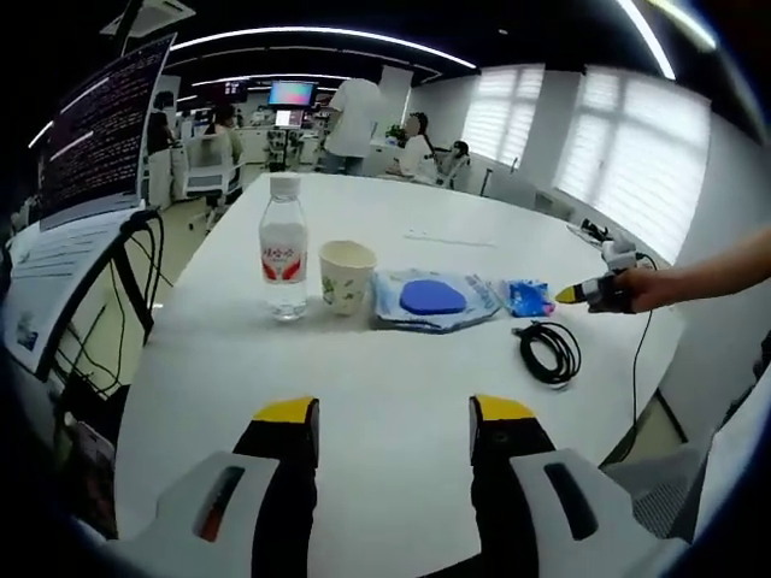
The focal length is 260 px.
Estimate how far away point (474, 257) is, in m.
0.58
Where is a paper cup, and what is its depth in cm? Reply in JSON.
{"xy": [346, 282], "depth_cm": 29.6}
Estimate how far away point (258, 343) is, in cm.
26.6
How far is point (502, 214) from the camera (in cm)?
103.5
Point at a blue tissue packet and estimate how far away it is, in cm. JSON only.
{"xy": [389, 283], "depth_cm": 39.2}
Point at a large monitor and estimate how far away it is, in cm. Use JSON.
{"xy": [290, 95], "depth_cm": 228.1}
